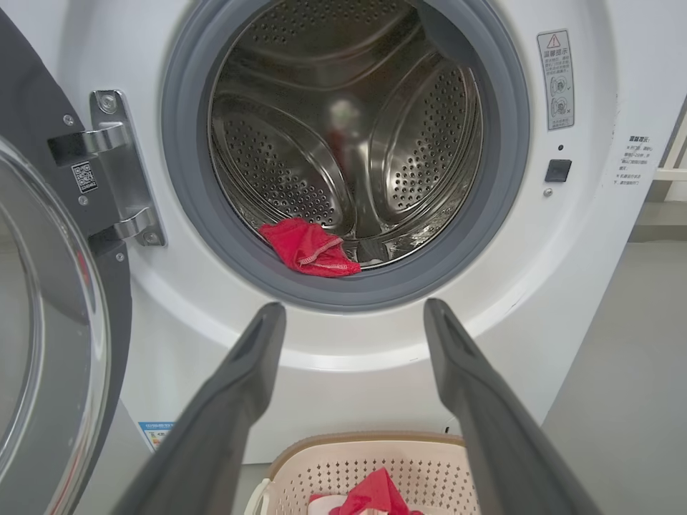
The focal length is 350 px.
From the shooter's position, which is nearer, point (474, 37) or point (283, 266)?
point (474, 37)

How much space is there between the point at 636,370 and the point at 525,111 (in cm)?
75.0

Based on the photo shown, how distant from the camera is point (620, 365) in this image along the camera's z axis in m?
0.741

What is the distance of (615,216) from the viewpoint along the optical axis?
13.83 inches

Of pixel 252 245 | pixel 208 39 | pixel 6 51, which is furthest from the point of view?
pixel 252 245

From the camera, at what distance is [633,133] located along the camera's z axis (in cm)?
31.2

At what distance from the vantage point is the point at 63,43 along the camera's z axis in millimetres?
307

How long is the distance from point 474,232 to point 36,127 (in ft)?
1.286

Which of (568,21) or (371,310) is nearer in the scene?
(568,21)

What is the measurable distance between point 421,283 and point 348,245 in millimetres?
115

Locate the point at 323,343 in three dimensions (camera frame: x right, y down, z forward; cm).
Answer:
(-2.6, 11.8, 47.7)

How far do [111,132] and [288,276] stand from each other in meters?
0.225

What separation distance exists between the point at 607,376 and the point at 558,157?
2.085ft

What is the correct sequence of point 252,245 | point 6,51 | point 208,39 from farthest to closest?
point 252,245
point 208,39
point 6,51

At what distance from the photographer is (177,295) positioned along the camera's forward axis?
43.6 cm

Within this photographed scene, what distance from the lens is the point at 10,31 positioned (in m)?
0.230

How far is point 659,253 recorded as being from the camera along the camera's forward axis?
1.192 m

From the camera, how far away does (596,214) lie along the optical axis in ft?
1.154

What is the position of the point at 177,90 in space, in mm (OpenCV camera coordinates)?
(-152, -154, 336)

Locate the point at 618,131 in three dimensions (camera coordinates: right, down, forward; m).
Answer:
(0.259, -0.119, 0.313)

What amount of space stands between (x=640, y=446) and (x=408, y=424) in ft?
1.456

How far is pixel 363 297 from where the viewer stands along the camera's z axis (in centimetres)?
44.4

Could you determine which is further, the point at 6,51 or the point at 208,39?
the point at 208,39
